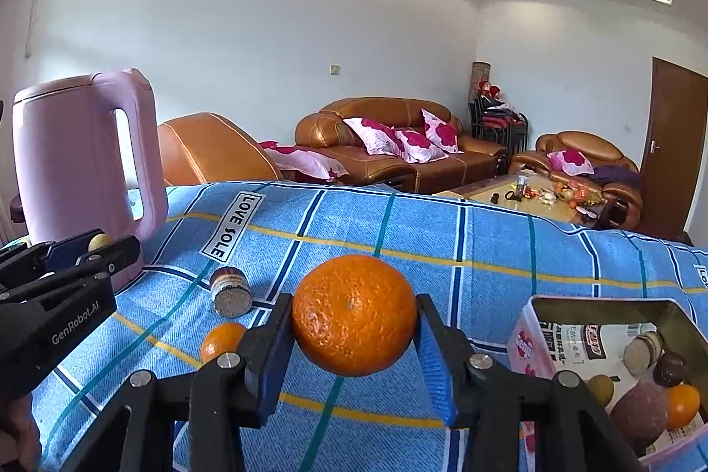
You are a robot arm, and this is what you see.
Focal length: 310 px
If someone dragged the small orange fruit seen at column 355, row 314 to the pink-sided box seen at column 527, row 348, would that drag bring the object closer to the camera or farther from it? Farther.
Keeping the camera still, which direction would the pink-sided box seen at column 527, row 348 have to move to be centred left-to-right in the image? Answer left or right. Left.
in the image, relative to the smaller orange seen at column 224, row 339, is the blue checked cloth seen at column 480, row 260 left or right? Right.
